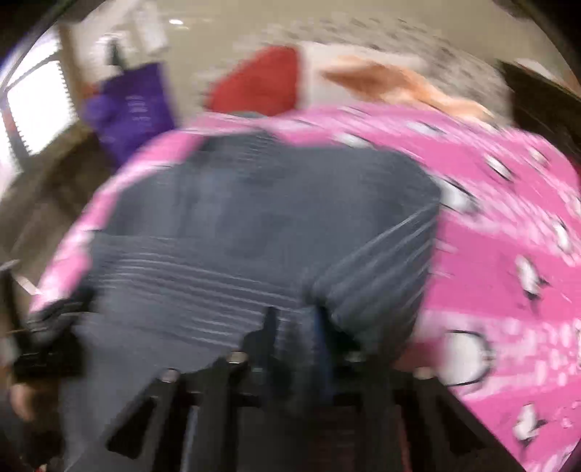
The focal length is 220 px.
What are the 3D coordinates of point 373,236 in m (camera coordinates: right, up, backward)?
(0.055, 0.014, -0.143)

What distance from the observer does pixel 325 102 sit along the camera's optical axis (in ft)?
1.767

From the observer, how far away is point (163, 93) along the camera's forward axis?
1.537 ft

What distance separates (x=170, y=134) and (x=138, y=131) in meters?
0.307

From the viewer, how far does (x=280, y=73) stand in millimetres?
566

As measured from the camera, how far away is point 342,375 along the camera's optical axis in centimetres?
6.8

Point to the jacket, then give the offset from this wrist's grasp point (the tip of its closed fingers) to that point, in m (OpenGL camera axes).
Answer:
(254,225), offset (-0.034, 0.064, -0.061)

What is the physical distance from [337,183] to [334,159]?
0.030 meters

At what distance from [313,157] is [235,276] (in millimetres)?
130

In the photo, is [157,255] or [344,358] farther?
[157,255]

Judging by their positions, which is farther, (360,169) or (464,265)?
(360,169)

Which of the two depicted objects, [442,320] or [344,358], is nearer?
[344,358]

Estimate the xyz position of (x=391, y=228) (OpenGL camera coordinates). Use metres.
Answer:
(0.066, 0.020, -0.139)

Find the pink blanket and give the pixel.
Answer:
(508, 235)

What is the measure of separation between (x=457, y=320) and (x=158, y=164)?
426 mm

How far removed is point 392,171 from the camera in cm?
15.6

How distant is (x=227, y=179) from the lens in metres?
0.214

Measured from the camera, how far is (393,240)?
0.428 feet

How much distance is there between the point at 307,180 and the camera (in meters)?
0.189
